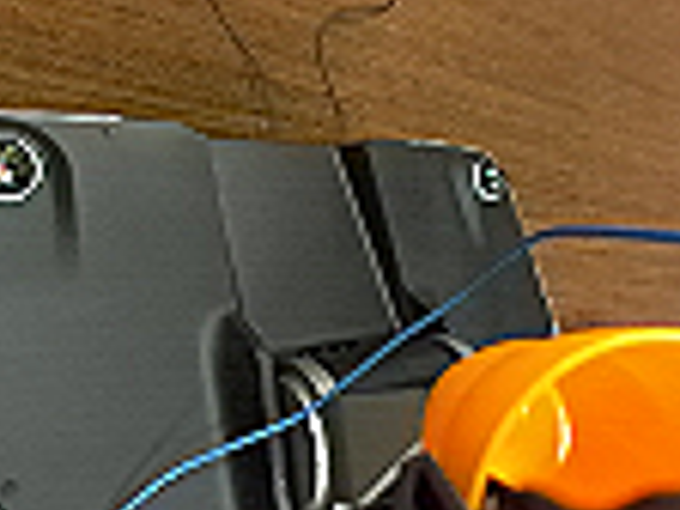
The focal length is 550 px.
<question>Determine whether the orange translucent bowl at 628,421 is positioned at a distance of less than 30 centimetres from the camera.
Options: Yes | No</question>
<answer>Yes</answer>
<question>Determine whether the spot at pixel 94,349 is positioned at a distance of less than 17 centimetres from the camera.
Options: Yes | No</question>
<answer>No</answer>
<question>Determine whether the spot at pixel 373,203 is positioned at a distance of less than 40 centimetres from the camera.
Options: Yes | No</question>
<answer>No</answer>
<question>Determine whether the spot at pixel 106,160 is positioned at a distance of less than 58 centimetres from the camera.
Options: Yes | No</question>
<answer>Yes</answer>
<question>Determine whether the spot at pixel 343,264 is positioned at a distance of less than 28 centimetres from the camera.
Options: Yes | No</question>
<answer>No</answer>
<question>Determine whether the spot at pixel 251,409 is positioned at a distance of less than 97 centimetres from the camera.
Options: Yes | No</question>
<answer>Yes</answer>
